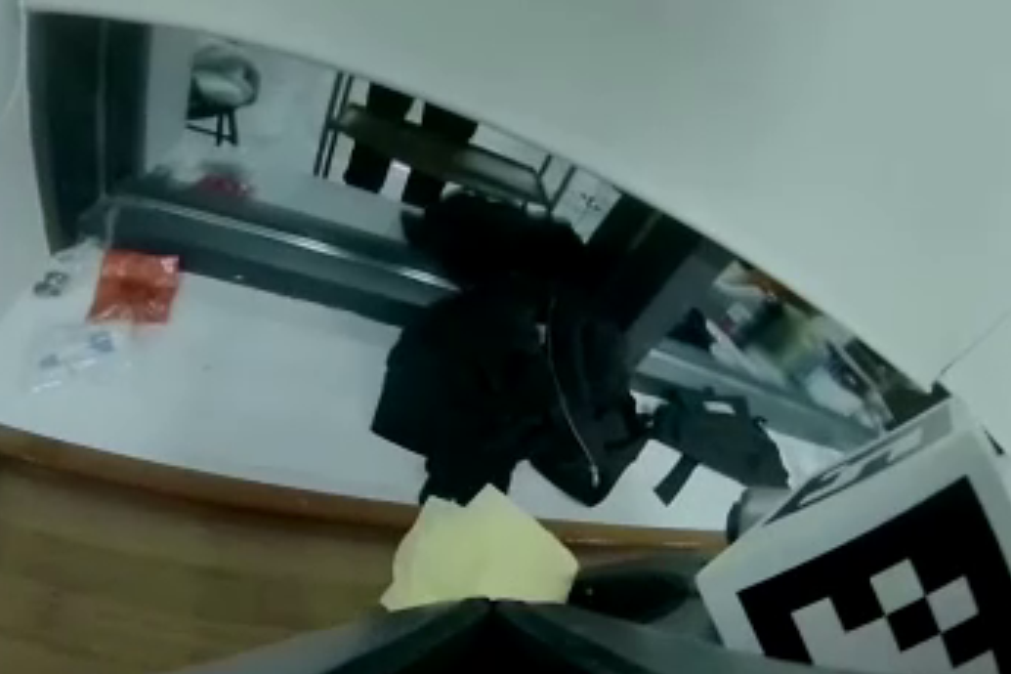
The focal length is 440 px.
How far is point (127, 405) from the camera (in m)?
0.43
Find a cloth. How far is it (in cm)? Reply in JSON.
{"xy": [479, 555], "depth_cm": 18.6}
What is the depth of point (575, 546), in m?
0.23
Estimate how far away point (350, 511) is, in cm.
18.8
